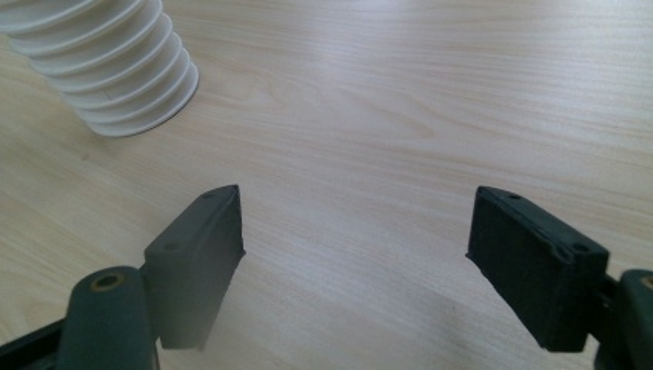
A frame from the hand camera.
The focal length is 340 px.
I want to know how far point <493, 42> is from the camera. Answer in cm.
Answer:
roughly 22.2 centimeters
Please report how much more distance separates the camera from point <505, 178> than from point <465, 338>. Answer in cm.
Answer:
roughly 3.7 centimeters
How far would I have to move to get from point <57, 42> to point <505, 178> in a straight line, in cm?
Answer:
roughly 24.0 centimeters
